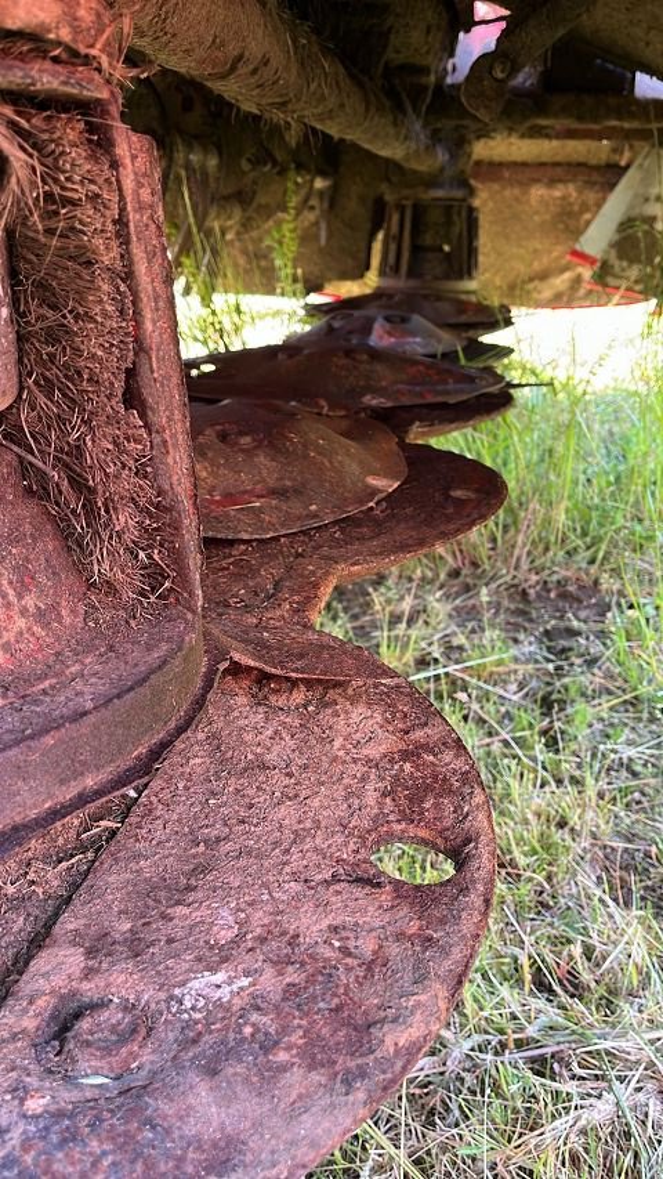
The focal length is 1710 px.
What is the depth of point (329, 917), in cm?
124.0
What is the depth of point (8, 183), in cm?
123.2
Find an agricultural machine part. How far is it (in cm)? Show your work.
Location: (334, 378)
Edges: (188, 375), (503, 383)
Span in the image = sqrt((503 - 188)^2 + (383 - 375)^2) = 315 px
Physical span ≈ 40.0 cm
Distance from the camera = focal length * physical span / span in the image = 1710 * 40.0 / 315 = 217.1 cm
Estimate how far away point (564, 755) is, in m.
2.241
